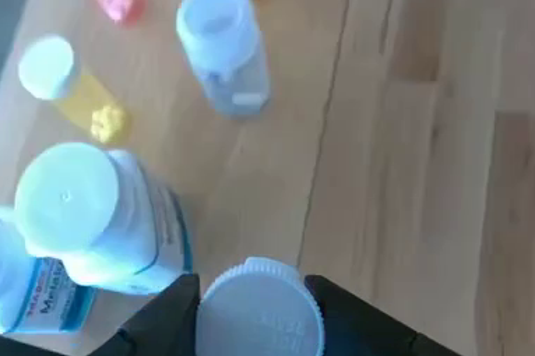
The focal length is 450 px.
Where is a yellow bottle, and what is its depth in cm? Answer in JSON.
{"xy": [62, 83], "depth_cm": 19.3}
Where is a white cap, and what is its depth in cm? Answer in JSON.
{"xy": [260, 321], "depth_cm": 8.7}
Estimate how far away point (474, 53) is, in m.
0.36
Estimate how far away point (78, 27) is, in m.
0.28
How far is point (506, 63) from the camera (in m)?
0.35
